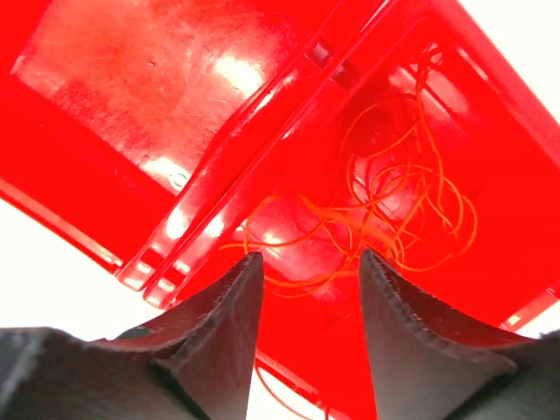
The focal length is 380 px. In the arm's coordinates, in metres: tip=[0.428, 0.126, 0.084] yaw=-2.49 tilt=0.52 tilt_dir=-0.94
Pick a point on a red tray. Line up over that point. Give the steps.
Red tray: at (151, 115)
Going straight down, the gripper lands at: (311, 208)
Error right in the image: about -0.079 m
Error up in the image: about 0.049 m
Image right, in the arm's axes = (cos(yaw), sin(yaw)) = (cos(-2.49), sin(-2.49)) = (-0.795, -0.606)
Image up, in the arm's axes = (-sin(yaw), cos(yaw)) = (0.606, -0.795)
Move = error right * image right + error up * image up = -0.079 * (-0.795, -0.606) + 0.049 * (0.606, -0.795) = (0.092, 0.009) m
New position = tip + move = (0.428, 0.126) + (0.092, 0.009) = (0.520, 0.135) m
Length of the move = sqrt(0.092^2 + 0.009^2) = 0.092 m
Already lined up (within 0.02 m)? 0.092 >= 0.02, so no
